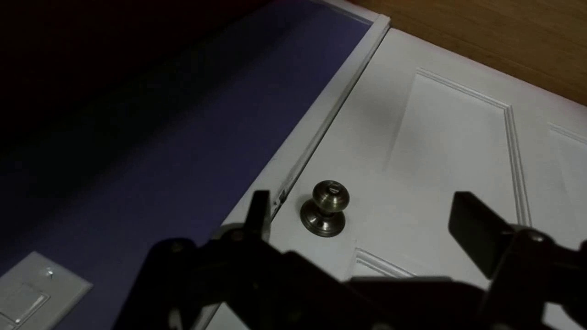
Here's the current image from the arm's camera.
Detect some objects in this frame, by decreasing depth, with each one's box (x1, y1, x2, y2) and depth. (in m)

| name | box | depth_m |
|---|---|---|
| white panel door | [270, 29, 587, 288] | 0.788 |
| bronze door knob | [300, 180, 350, 237] | 0.489 |
| white light switch | [0, 252, 92, 330] | 0.344 |

